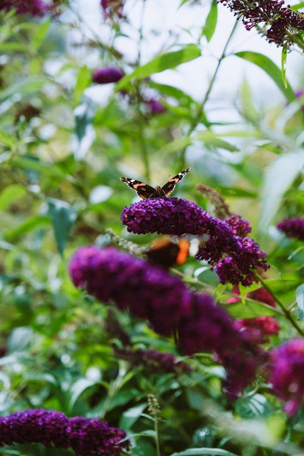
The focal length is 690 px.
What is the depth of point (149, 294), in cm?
41.8
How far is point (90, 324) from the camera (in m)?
0.771
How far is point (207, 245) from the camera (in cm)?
49.0
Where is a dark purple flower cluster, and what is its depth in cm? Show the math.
Location: (168, 307)
Endpoints: (76, 251), (259, 366)
Size in pixels = sqrt((259 - 76)^2 + (366 - 251)^2) = 216 px
True size ≈ 13.2 cm
Distance from the camera = focal length * true size / size in pixels = 690 * 13.2 / 216 = 42.2 cm
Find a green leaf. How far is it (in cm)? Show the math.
Location: (162, 64)
Endpoints: (116, 85), (199, 47)
Size in pixels = sqrt((199 - 116)^2 + (85 - 47)^2) = 91 px
True size ≈ 7.8 cm
Distance from the camera = focal length * true size / size in pixels = 690 * 7.8 / 91 = 59.1 cm
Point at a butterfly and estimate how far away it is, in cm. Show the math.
Location: (151, 190)
Endpoints: (121, 181), (188, 171)
Size in pixels = sqrt((188 - 121)^2 + (181 - 171)^2) = 68 px
True size ≈ 5.3 cm
Distance from the camera = focal length * true size / size in pixels = 690 * 5.3 / 68 = 53.8 cm
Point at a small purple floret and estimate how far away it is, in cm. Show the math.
Location: (107, 75)
Endpoints: (92, 77), (123, 73)
Size in pixels = sqrt((123 - 92)^2 + (77 - 73)^2) = 31 px
True size ≈ 3.5 cm
Distance from the camera = focal length * true size / size in pixels = 690 * 3.5 / 31 = 77.9 cm
